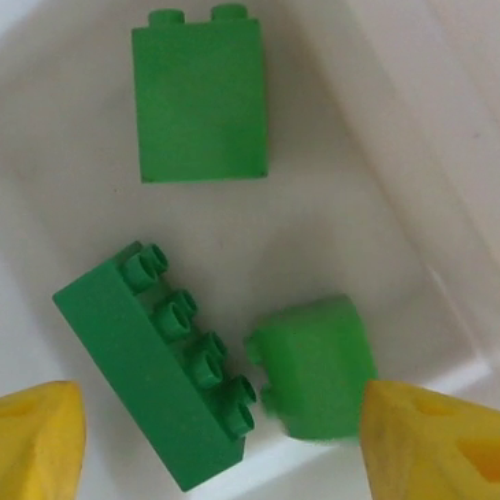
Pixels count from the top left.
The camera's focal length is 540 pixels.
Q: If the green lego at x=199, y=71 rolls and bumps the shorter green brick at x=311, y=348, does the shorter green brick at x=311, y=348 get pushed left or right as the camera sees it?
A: right
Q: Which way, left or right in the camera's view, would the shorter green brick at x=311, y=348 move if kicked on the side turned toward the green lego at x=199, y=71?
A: right
